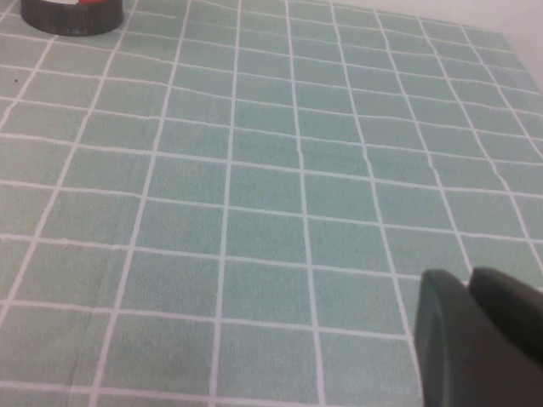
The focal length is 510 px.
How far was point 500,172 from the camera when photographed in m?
0.37

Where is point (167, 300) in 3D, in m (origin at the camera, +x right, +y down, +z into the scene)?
(-0.048, 0.045, 0.237)

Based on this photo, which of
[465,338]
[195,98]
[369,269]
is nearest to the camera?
[465,338]

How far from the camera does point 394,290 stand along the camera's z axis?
0.27m

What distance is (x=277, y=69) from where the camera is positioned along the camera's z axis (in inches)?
16.57

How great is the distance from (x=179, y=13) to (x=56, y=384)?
0.35m

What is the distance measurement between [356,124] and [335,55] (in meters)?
0.11

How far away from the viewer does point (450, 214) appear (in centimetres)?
32.4

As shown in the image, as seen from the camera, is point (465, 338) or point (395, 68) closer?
point (465, 338)

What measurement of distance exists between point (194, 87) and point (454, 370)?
0.34 m

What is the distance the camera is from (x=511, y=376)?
6.7 centimetres

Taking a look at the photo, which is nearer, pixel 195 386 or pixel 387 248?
pixel 195 386

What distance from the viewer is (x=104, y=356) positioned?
0.694ft

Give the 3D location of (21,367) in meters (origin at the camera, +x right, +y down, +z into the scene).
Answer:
(-0.098, 0.064, 0.201)

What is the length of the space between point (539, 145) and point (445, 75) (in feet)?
0.35

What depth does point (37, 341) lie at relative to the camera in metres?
0.21

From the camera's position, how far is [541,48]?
22.17 inches

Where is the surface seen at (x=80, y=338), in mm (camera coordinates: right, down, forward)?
(-80, 57, 215)

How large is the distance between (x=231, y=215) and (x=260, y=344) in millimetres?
82

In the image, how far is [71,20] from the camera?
0.39 metres

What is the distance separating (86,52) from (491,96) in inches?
13.36

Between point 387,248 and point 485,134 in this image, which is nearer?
point 387,248

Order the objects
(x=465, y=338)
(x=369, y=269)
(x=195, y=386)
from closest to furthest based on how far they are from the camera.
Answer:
(x=465, y=338)
(x=195, y=386)
(x=369, y=269)
